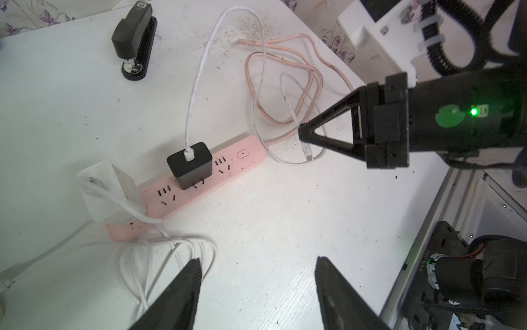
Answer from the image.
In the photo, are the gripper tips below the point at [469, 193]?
yes
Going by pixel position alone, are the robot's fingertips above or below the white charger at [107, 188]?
below
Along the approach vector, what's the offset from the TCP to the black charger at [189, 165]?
13.0 centimeters
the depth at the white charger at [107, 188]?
18.5 centimeters
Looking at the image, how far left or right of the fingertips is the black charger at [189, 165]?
8.3 centimeters to the left
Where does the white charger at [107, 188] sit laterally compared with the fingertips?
15.3 centimeters to the left
